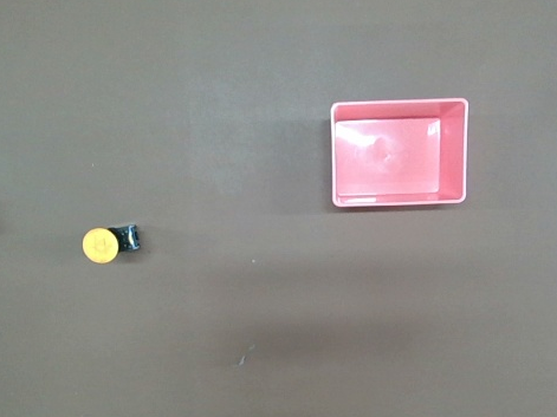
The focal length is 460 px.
Is the yellow button more than 2 cm wide, edge to edge? Answer in JSON.
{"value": true}
Give the depth of the pink box relative to the camera. Give it in centimeters. Answer in JSON.
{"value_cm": 55.4}
Between the pink box at (400, 149) and the yellow button at (99, 242), how far is it? Give it in centimeters. Answer in JSON.
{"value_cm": 36.6}
